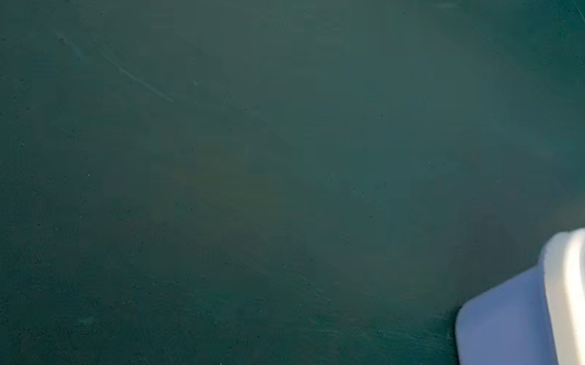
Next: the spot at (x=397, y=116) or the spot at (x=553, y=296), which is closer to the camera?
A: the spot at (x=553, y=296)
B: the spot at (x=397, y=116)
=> A
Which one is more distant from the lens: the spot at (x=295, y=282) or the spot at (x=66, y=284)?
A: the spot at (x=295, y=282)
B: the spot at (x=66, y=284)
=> A
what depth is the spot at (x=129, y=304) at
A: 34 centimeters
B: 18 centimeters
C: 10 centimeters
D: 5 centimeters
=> B
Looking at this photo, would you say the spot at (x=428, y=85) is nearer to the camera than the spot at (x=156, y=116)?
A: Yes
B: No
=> B
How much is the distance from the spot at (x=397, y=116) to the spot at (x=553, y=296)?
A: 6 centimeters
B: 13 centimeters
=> B
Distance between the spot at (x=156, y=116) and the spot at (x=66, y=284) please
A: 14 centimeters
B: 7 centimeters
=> B
